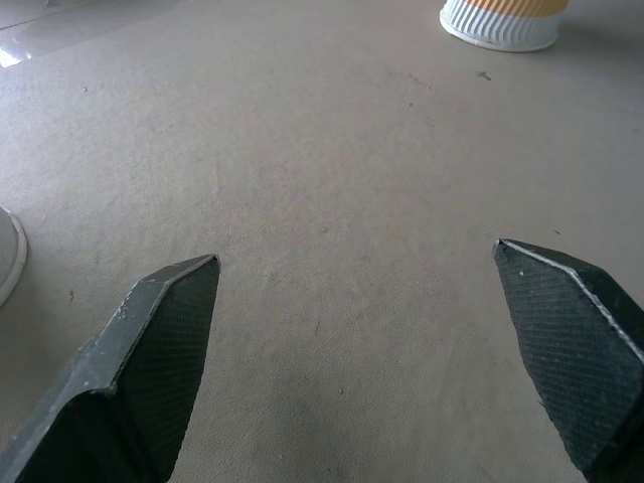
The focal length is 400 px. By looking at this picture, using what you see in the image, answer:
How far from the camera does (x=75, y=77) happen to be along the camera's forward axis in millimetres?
195

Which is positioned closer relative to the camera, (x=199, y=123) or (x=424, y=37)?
(x=199, y=123)

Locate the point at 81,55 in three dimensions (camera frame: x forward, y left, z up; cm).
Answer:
(20.9, 12.8, 9.9)

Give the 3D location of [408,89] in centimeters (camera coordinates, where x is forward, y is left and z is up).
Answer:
(20.1, -4.4, 7.8)

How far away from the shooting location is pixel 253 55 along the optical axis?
0.706ft

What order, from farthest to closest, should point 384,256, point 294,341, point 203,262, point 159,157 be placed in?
1. point 159,157
2. point 384,256
3. point 294,341
4. point 203,262

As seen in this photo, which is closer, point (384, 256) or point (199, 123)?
point (384, 256)

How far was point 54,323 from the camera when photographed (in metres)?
0.114

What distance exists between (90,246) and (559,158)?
189mm

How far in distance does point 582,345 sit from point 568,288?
0.034 ft

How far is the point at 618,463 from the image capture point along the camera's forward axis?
0.060 m

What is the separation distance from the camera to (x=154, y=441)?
6.3 centimetres

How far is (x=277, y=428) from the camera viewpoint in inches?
3.91

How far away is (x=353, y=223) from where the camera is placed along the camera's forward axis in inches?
5.63

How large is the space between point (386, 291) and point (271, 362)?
4.2 centimetres

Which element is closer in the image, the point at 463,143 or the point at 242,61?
the point at 463,143

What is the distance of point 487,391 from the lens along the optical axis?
0.108 meters

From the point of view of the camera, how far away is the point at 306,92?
0.639 feet

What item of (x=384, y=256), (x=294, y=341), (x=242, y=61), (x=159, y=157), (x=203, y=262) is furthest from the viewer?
(x=242, y=61)

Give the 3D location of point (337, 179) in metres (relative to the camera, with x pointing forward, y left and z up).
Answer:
(0.157, -0.006, 0.025)

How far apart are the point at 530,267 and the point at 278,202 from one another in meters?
0.090

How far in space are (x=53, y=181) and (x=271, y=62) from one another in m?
0.121

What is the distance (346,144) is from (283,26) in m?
0.116
